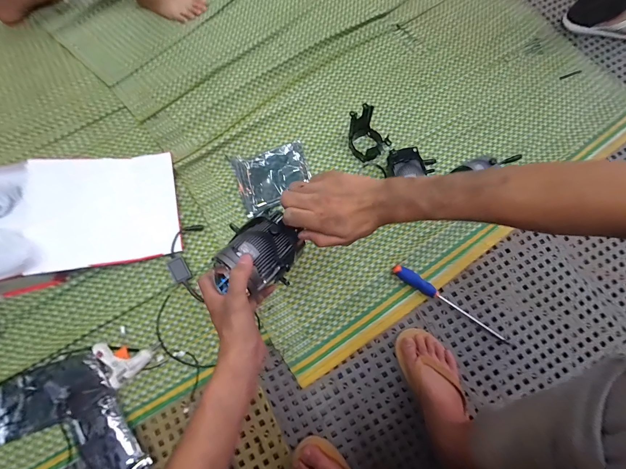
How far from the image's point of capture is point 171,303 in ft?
2.206

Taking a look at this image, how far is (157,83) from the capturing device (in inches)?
33.10

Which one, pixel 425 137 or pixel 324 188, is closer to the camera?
pixel 324 188

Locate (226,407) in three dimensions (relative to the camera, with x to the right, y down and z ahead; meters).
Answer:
(-0.096, 0.192, 0.313)

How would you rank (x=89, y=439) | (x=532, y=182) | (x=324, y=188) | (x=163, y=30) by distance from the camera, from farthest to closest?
(x=163, y=30) > (x=89, y=439) > (x=324, y=188) > (x=532, y=182)

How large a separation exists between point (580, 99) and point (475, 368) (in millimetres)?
804

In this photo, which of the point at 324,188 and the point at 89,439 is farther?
the point at 89,439

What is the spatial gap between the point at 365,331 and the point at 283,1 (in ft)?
3.487

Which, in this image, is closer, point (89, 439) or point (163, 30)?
point (89, 439)

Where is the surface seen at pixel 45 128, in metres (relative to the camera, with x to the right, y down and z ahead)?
(-0.755, -0.299, 0.800)

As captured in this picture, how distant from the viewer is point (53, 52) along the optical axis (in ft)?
2.851

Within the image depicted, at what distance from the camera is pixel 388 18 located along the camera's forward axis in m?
0.906

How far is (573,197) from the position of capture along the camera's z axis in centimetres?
25.4

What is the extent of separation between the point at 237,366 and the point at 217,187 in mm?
524

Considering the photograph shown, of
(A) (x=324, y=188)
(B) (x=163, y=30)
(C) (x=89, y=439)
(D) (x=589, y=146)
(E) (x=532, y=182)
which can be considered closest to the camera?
(E) (x=532, y=182)

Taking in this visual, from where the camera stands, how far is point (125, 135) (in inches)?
31.55

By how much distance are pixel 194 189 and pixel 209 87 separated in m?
0.329

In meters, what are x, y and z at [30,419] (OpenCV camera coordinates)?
(-0.599, 0.392, 0.599)

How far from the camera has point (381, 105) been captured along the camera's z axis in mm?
818

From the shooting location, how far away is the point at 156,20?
0.913 m

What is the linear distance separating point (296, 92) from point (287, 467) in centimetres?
93.1

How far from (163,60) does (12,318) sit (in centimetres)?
79.1

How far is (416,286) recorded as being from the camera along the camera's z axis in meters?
0.656
